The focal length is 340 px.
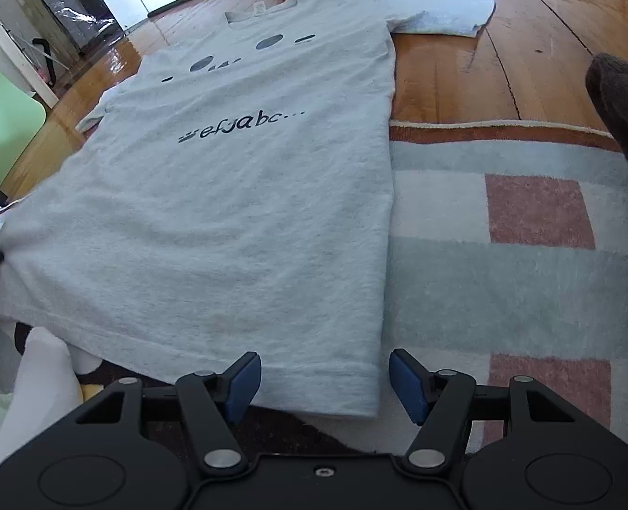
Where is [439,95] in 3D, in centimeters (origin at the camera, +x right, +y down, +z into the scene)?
(10.4, -13.5, 25.5)

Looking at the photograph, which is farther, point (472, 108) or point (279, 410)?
point (472, 108)

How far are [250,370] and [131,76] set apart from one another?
75.2 centimetres

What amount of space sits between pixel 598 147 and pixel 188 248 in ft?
1.02

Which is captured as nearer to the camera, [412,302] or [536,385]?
[536,385]

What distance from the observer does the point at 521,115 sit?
219 millimetres

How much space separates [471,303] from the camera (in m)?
0.16

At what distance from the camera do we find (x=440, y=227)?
185mm

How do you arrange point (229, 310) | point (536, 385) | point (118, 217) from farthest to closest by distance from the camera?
1. point (118, 217)
2. point (229, 310)
3. point (536, 385)

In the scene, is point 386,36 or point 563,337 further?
point 386,36

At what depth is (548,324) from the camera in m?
0.14

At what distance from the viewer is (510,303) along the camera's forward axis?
15.0 cm

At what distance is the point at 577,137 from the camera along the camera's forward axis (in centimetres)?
19.1

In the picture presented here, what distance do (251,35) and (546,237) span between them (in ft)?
1.73

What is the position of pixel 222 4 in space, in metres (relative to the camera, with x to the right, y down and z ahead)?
(-0.265, -0.729, 0.784)

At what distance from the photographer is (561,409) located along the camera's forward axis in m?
0.06

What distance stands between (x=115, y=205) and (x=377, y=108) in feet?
0.85

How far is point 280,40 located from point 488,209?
0.40 meters

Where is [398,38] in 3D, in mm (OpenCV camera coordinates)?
(96, -254, 338)

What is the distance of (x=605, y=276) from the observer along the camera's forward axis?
138 millimetres

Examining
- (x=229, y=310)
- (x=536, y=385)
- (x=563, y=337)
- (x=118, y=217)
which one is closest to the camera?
(x=536, y=385)

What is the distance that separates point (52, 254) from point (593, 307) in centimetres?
45.5

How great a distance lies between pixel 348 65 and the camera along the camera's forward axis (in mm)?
313
